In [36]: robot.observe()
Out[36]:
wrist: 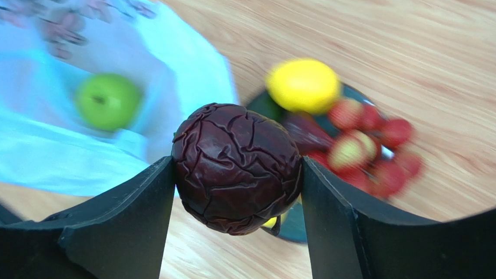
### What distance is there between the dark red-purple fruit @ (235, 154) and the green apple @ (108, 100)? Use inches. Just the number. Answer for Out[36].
11.4

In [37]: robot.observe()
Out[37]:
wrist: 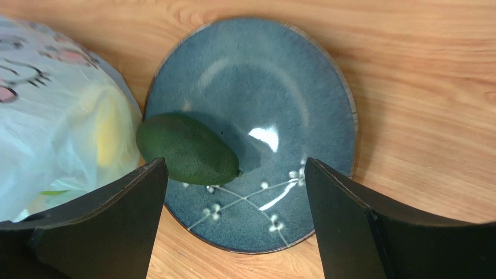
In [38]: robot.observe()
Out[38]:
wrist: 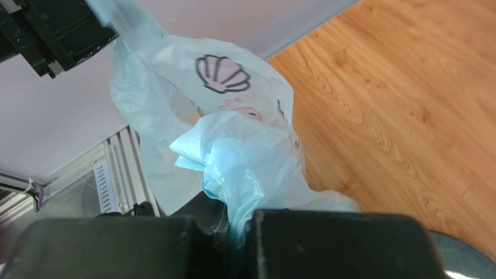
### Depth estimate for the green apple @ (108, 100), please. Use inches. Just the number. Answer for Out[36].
13.7

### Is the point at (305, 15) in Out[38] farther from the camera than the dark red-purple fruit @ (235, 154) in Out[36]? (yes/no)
Yes

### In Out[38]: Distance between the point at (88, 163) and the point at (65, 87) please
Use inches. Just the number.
8.5

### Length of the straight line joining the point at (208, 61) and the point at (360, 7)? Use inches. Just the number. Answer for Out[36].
11.8

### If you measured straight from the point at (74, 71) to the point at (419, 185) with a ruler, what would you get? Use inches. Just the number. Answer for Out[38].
24.5

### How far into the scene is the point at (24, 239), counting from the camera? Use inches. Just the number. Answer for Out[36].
1.8

